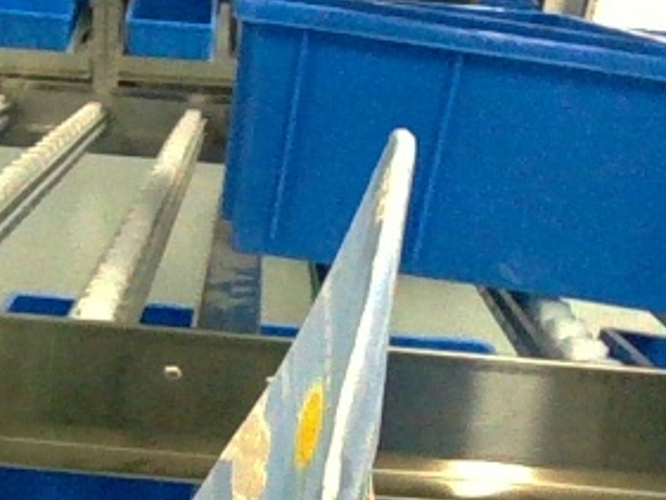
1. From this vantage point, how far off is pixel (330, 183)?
66.9 centimeters
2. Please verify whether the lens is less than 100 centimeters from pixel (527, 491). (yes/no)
yes
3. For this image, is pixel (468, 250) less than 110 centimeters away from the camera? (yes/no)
yes
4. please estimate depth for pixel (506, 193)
67.6 centimeters
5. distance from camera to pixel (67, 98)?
135.0 centimeters
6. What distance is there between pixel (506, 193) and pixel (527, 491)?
20.5 centimeters
